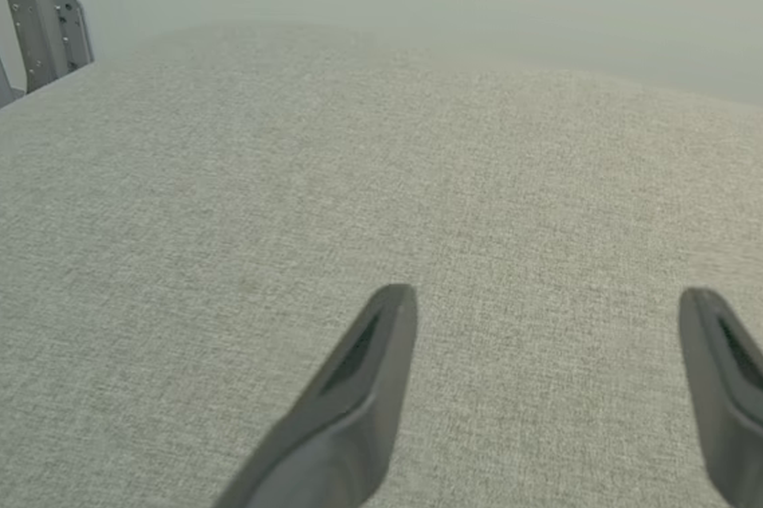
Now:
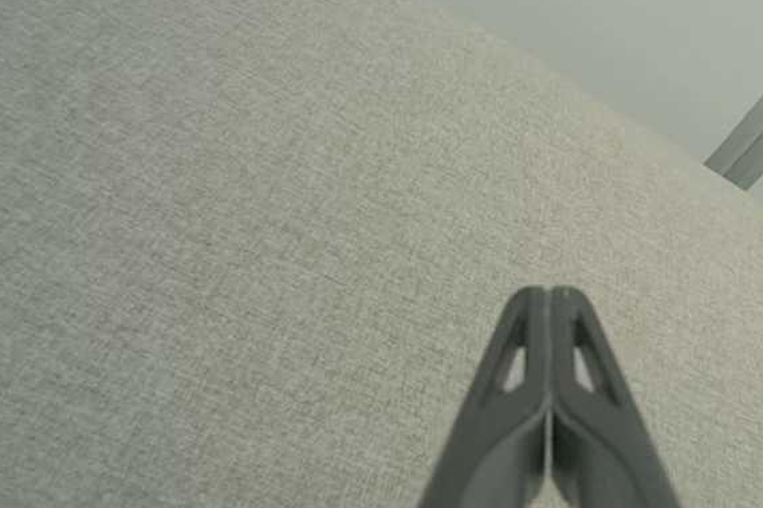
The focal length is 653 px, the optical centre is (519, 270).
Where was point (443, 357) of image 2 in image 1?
[601, 292]
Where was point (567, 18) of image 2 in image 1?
[644, 40]
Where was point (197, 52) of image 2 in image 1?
[364, 142]
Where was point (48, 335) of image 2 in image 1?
[329, 327]
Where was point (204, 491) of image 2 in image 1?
[455, 401]
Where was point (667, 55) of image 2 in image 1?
[747, 39]
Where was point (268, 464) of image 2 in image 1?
[493, 379]
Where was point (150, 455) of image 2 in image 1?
[414, 385]
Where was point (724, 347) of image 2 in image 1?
out of view
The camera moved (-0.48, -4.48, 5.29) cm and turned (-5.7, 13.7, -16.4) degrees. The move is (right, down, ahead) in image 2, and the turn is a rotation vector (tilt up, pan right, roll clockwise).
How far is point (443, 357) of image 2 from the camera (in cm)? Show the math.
Match in image 1: (601, 292)
Lens distortion: small
With the camera's turn undone = (601, 292) rotated by (5.7, -13.7, 16.4) degrees = (446, 228)
Disparity in y = 228 - 357 = -129 px
Pixels from centre = 228 - 270 = -42 px
Depth = (focal length * move down - pixels from centre * move ahead) / disparity = (653 * (-4.48) - (-42) * 5.29) / (-129) = (-2925.44 - (-222.18)) / (-129) = -2703.26 / (-129) = 21.0 cm
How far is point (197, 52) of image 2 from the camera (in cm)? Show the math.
Match in image 1: (364, 142)
Lens distortion: small
With the camera's turn undone = (364, 142) rotated by (5.7, -13.7, 16.4) degrees = (240, -8)
Disparity in y = -8 - 52 = -60 px
Pixels from centre = -8 - 270 = -278 px
Depth = (focal length * move down - pixels from centre * move ahead) / disparity = (653 * (-4.48) - (-278) * 5.29) / (-60) = (-2925.44 - (-1470.62)) / (-60) = -1454.82 / (-60) = 24.2 cm
